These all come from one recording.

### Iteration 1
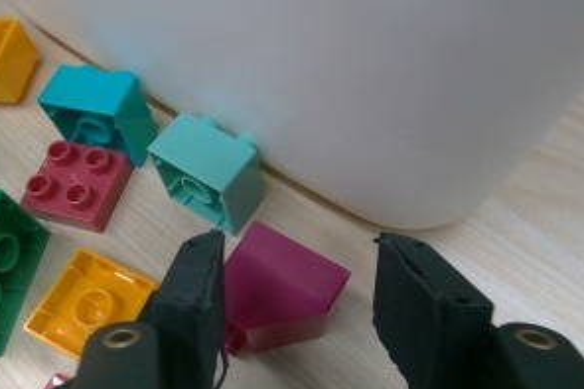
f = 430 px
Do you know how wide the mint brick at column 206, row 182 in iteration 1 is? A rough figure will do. ~4 cm

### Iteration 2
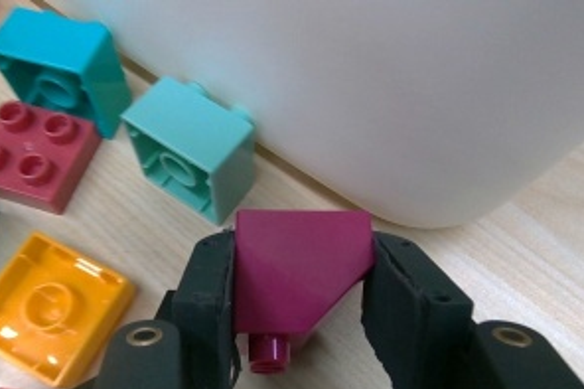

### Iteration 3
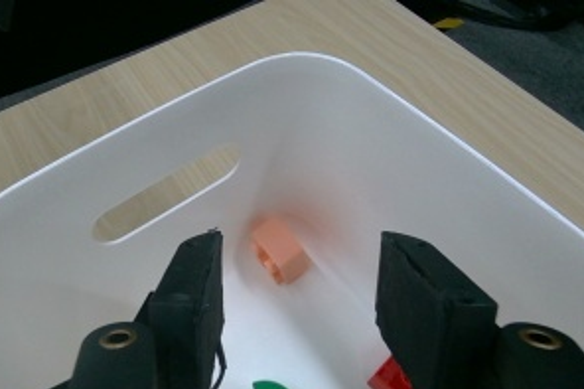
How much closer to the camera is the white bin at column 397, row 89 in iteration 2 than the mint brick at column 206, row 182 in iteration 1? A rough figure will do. 5 cm
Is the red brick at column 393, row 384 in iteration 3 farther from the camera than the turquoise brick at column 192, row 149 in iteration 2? yes
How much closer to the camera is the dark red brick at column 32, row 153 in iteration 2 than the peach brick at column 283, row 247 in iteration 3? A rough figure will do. 14 cm
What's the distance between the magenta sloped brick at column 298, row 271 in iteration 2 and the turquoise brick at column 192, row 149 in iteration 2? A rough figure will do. ~5 cm
